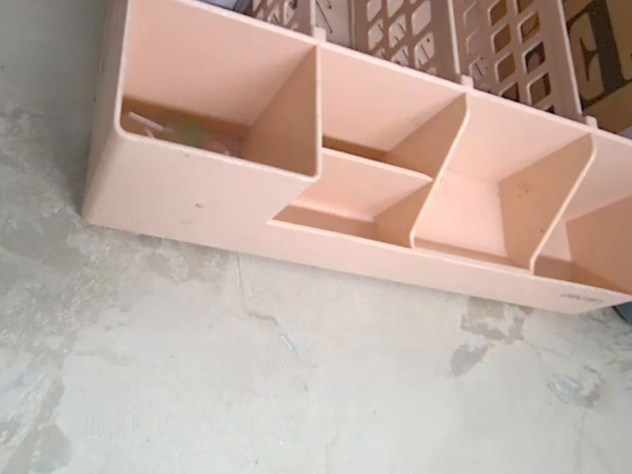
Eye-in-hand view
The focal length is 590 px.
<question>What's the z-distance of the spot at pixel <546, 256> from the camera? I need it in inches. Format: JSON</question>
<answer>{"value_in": 16.2}</answer>
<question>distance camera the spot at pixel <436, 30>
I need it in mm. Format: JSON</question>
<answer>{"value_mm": 321}</answer>
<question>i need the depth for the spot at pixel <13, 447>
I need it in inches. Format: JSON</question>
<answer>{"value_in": 9.1}</answer>
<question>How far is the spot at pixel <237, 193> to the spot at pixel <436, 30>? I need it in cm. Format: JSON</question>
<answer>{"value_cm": 14.9}</answer>
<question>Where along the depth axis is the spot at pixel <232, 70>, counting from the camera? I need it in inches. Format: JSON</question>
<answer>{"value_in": 10.4}</answer>
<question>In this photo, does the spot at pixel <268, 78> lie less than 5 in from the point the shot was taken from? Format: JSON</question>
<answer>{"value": false}</answer>
